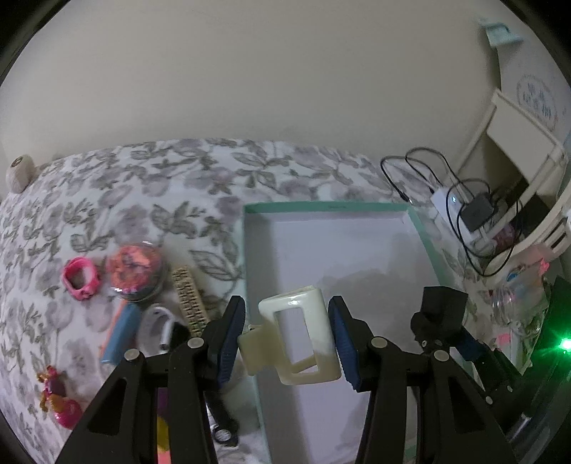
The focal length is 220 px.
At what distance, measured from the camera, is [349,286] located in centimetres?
22.3

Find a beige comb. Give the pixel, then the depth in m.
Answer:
(188, 303), 0.181 m

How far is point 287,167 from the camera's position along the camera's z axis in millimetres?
321

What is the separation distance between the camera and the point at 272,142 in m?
0.357

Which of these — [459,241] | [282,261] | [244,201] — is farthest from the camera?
[459,241]

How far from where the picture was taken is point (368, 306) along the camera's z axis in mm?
213

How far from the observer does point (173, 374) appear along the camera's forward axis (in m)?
0.057

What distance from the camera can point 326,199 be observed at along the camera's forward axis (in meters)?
0.281

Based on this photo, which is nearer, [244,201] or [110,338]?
[110,338]

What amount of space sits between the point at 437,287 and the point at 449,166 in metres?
0.435

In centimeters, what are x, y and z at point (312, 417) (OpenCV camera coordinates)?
(2.4, 15.0, 14.8)

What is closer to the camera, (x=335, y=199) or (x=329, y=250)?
(x=329, y=250)

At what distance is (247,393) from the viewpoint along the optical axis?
157 mm

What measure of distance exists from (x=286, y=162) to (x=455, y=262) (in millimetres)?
313

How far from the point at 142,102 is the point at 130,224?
27.2 centimetres

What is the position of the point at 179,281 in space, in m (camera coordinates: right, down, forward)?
(-0.100, 0.034, 0.190)

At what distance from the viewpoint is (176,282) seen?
0.189 metres

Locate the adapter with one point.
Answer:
(478, 212)

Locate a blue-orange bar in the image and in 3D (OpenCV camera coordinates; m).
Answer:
[121, 333], at (-0.138, 0.075, 0.136)

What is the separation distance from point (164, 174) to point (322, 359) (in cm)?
32.3

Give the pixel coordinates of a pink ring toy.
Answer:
(79, 278)

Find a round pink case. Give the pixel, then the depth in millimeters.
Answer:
[137, 269], 176 millimeters
